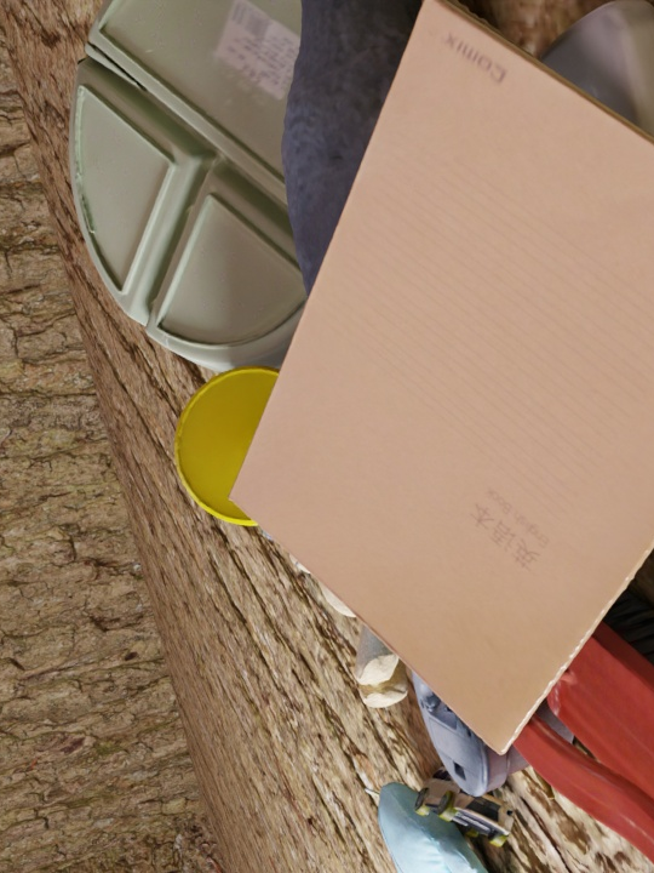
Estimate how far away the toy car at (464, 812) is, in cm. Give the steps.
Endpoints: (422, 788), (511, 833)
Real span ~ 5.9 cm
Span in pixels = sqrt((511 - 422)**2 + (833 - 788)**2) = 100 px
Focal length ~ 1110 px
Distance = focal length * real span / span in pixels = 1110 * 5.9 / 100 = 65.5 cm
